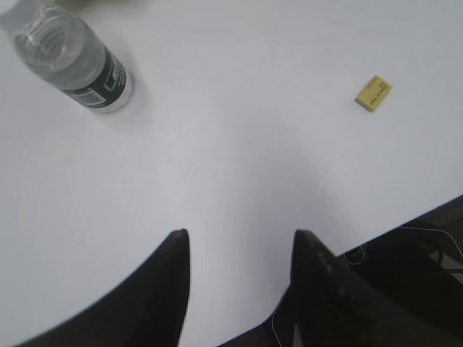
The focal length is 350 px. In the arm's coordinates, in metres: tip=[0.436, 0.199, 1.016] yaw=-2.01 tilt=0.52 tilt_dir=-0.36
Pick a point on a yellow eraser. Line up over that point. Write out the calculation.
Yellow eraser: at (377, 90)
Going straight down, the gripper lands at: (245, 228)
Error right in the image ~ 0.132 m
Error up in the image ~ 0.142 m
Image right, in the arm's axes = (cos(yaw), sin(yaw)) = (cos(-2.01), sin(-2.01)) = (-0.425, -0.905)
Image up, in the arm's axes = (-sin(yaw), cos(yaw)) = (0.905, -0.425)
Move = error right * image right + error up * image up = 0.132 * (-0.425, -0.905) + 0.142 * (0.905, -0.425) = (0.072, -0.180) m
Goal = tip + move = (0.436, 0.199) + (0.072, -0.180) = (0.508, 0.019) m
Distance to move = sqrt(0.072**2 + (-0.180)**2) = 0.194 m
Lined up to begin with (within 0.02 m)? 0.194 >= 0.02, so no
